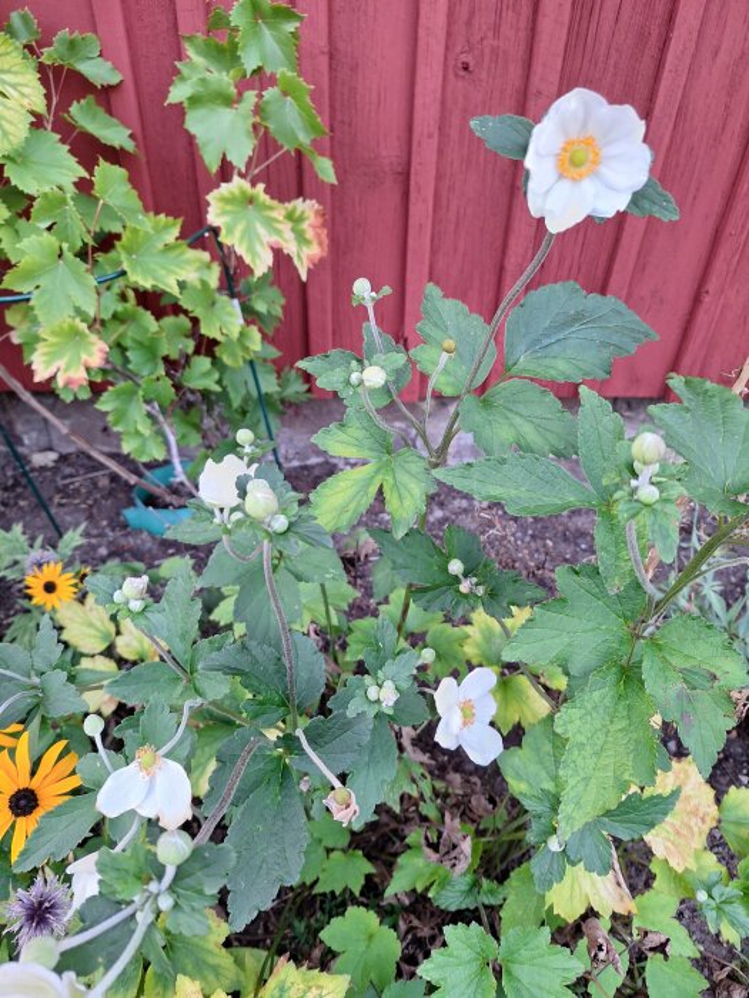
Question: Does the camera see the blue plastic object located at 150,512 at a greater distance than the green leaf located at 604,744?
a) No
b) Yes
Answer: b) Yes

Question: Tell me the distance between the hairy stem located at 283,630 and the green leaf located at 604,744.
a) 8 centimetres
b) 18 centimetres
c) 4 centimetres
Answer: b) 18 centimetres

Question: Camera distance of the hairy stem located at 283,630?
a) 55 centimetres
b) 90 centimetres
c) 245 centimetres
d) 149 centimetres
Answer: a) 55 centimetres

